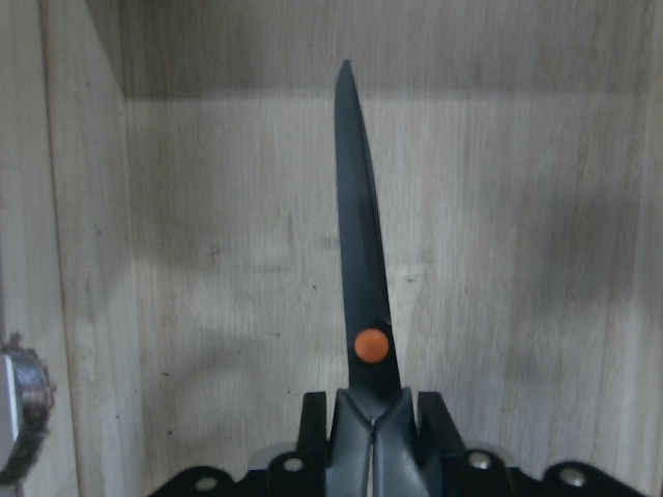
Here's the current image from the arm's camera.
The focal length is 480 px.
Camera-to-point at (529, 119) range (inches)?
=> 7.6
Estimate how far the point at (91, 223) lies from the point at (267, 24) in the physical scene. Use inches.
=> 4.0
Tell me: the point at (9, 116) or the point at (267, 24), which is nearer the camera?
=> point at (9, 116)
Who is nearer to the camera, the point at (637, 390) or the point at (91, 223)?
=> point at (91, 223)
